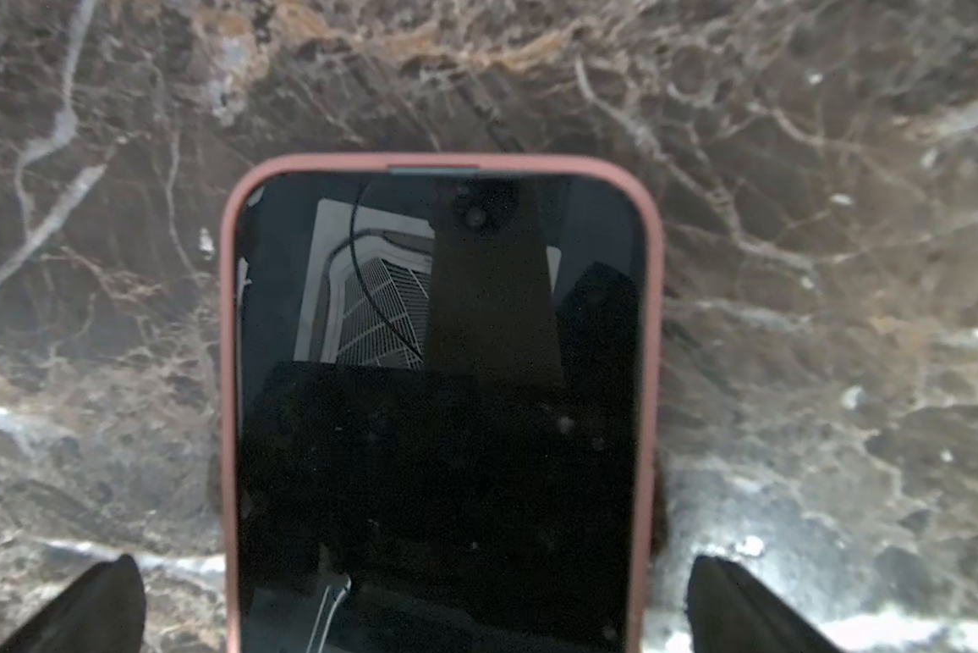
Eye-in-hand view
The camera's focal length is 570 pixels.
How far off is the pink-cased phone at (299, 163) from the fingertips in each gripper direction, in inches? 0.8 to the left, 2.2 up and 1.5 forward
